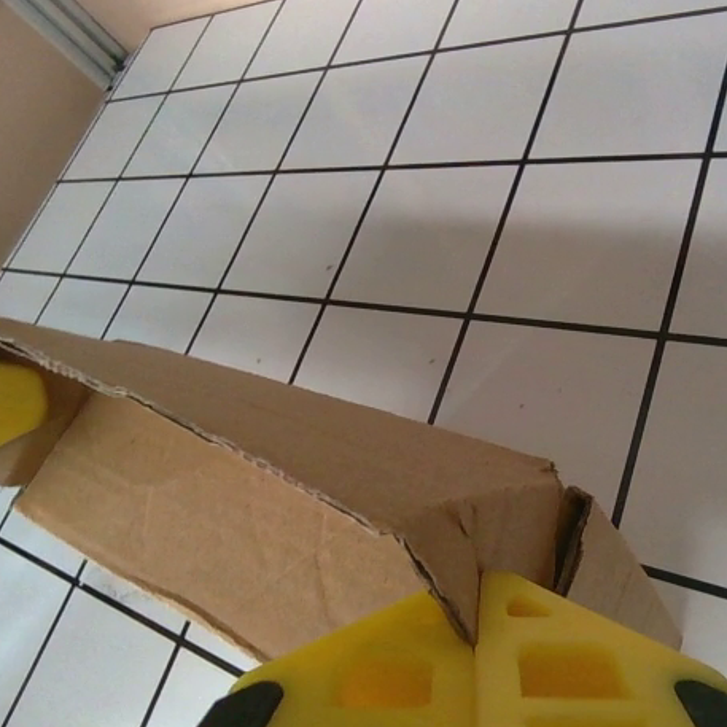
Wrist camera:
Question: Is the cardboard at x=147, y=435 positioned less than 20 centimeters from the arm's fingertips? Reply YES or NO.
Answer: YES

